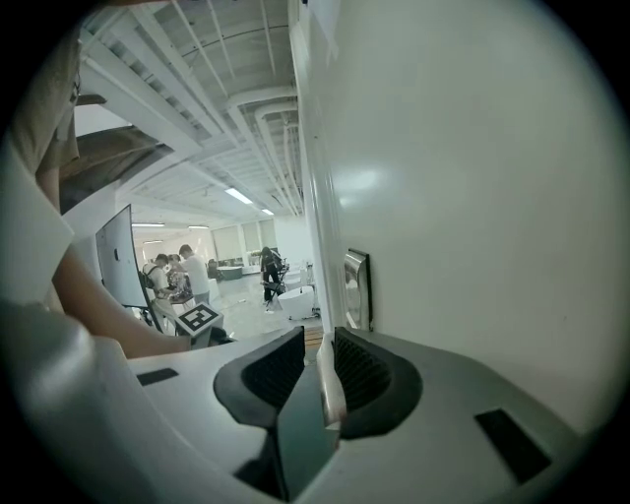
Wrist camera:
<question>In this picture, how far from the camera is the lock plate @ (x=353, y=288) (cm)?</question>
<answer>17.9</answer>
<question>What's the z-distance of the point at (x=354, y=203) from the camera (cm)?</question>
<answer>16.9</answer>
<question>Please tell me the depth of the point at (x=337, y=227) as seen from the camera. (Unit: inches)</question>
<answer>10.8</answer>
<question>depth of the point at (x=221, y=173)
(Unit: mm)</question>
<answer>2208</answer>
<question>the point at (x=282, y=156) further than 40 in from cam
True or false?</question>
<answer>true</answer>
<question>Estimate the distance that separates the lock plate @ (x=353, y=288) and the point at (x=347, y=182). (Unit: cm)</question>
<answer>13.5</answer>
